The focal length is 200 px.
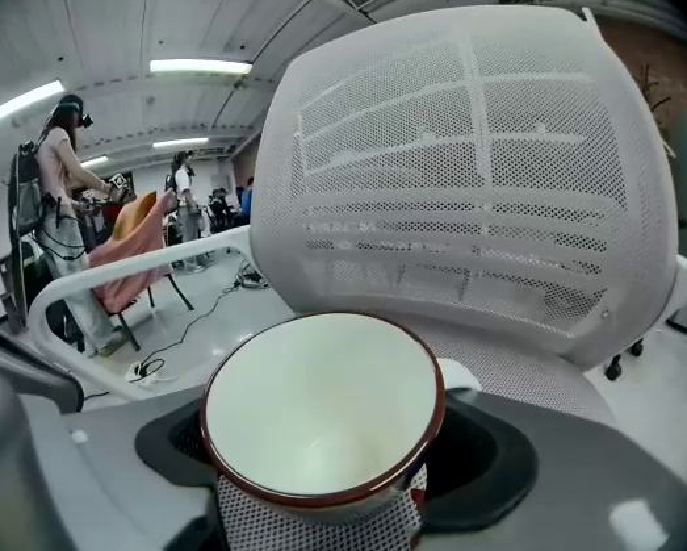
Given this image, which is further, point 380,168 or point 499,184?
point 380,168

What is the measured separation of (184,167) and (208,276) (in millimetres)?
1367

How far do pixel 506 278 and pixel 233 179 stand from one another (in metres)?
6.198

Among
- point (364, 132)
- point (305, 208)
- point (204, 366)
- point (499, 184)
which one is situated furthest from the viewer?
point (204, 366)

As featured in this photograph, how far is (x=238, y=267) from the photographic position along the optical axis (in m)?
2.114

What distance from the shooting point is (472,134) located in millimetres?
141

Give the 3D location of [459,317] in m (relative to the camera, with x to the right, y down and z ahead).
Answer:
(0.128, 0.045, 0.203)

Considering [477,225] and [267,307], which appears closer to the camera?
[477,225]

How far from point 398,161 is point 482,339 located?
8.12 inches

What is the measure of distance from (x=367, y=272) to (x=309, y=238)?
78mm

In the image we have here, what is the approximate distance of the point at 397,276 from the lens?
0.703 feet

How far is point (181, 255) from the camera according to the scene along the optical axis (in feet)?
0.603

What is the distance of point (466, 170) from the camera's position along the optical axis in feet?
0.492

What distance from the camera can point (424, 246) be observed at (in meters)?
0.188

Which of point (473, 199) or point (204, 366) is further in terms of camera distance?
point (204, 366)

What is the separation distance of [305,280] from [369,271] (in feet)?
0.296

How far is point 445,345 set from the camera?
199 millimetres

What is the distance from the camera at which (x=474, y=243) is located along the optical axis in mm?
165

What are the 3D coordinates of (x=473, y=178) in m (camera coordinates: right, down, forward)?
(0.113, -0.084, 0.149)

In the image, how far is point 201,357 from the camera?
72.1 centimetres

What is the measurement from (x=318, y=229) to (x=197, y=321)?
1218mm

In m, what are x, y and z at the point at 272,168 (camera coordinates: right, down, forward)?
(-0.085, -0.133, 0.221)

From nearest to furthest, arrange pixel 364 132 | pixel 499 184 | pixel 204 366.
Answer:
pixel 499 184 → pixel 364 132 → pixel 204 366
